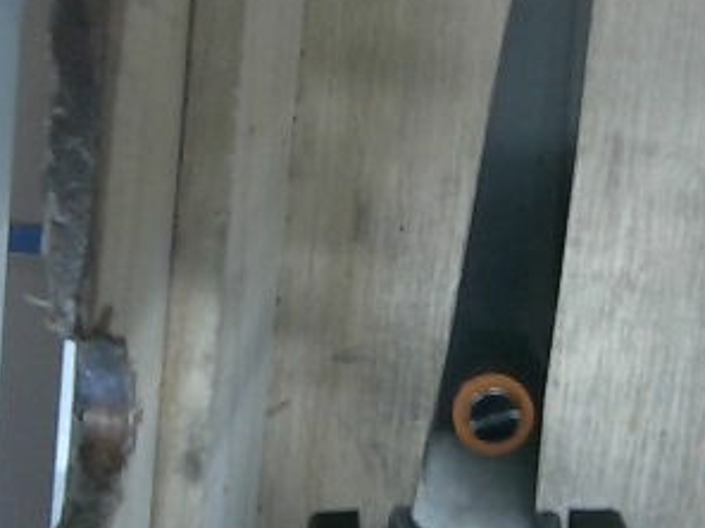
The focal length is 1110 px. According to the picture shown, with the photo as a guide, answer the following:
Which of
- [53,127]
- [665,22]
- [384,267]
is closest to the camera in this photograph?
[53,127]

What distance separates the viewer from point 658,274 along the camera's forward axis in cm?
21.5

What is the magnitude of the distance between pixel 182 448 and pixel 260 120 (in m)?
0.062

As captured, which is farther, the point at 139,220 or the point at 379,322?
the point at 379,322

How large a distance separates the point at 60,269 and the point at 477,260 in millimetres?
66

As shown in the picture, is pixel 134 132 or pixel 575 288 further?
pixel 575 288

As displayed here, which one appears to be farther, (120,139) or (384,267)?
(384,267)

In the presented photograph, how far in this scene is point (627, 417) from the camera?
0.222 m

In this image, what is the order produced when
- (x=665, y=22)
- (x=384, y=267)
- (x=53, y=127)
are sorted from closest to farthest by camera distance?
(x=53, y=127) < (x=665, y=22) < (x=384, y=267)

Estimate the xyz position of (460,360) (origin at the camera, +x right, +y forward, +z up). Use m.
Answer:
(0.014, 0.145, -0.012)

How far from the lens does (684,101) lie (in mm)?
207

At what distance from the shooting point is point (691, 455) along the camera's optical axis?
8.69 inches

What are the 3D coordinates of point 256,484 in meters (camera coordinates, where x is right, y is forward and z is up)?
(-0.021, 0.241, -0.047)

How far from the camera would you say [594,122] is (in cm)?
21.2

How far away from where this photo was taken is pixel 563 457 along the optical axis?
0.227 m

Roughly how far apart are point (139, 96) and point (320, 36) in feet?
0.189

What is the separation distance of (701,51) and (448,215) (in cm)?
5.8

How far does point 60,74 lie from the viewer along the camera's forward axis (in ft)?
0.534

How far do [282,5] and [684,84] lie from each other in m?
0.078

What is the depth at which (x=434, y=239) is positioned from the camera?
0.224 metres

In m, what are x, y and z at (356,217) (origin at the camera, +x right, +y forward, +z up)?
(0.001, 0.227, 0.010)

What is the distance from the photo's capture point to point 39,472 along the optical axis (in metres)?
0.354

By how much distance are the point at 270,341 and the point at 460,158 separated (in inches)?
2.20
